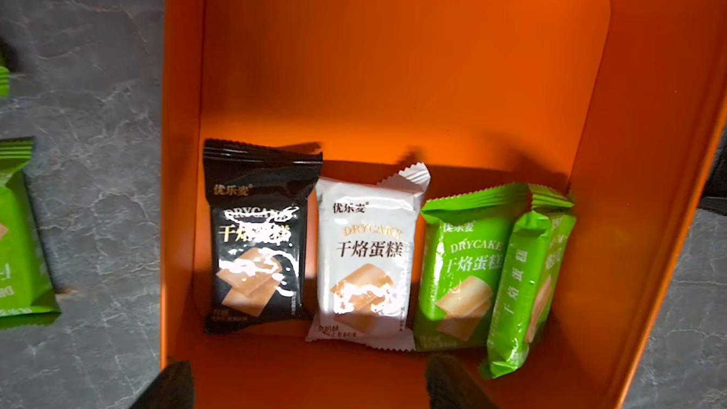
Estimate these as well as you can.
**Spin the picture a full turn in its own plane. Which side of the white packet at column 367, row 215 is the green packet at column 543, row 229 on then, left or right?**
right

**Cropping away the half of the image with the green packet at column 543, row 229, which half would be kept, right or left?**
left

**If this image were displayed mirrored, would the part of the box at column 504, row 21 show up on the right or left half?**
left

